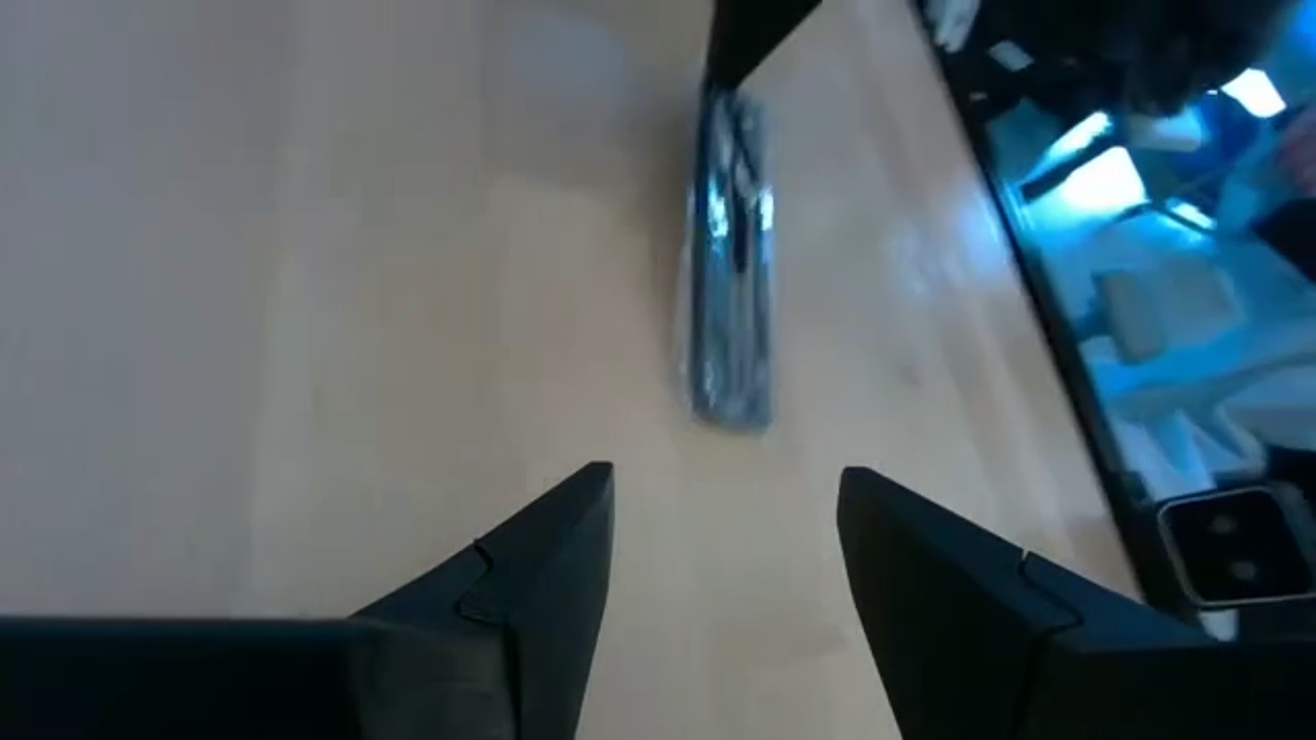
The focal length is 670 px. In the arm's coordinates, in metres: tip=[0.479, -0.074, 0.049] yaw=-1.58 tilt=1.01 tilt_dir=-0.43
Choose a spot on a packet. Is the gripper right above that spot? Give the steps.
Packet: pixel (733, 288)
Going straight down, the gripper lands at: (585, 564)
Offset right in the image ≈ 0.040 m
Offset up in the image ≈ 0.088 m
Image right, in the arm's axes = (cos(yaw), sin(yaw)) = (cos(-1.58), sin(-1.58)) = (-0.009, -1.000)
Image up, in the arm's axes = (-sin(yaw), cos(yaw)) = (1.000, -0.009)
Move = offset right · image right + offset up · image up = 0.040 · (-0.009, -1.000) + 0.088 · (1.000, -0.009) = (0.088, -0.041) m
New position = tip + move = (0.479, -0.074) + (0.088, -0.041) = (0.567, -0.115) m
Length of the move = √(0.088² + (-0.041)²) = 0.097 m
Lined up (within 0.02 m)? 0.097 ≥ 0.02, so no
